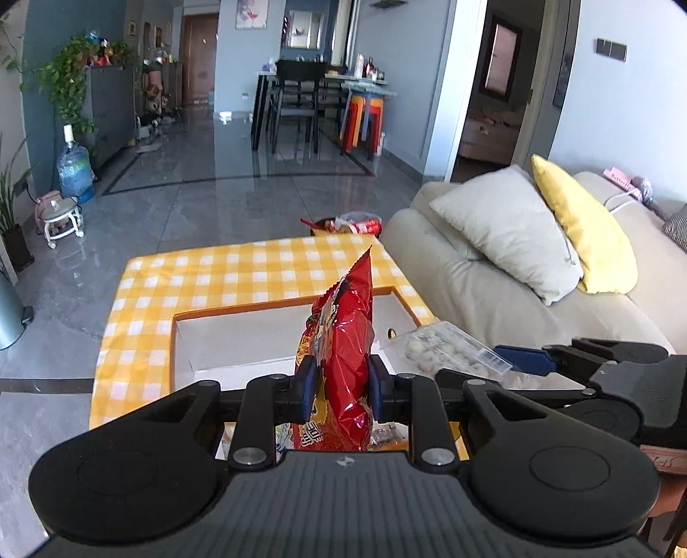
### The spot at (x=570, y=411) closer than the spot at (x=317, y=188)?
yes

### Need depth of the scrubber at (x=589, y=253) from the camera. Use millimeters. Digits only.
can't see any scrubber

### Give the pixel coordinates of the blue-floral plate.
not in view

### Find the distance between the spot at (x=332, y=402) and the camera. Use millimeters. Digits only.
122

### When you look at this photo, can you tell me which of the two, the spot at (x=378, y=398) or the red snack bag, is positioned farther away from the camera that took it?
red snack bag

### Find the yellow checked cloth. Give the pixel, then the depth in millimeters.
(x=241, y=268), 609 mm

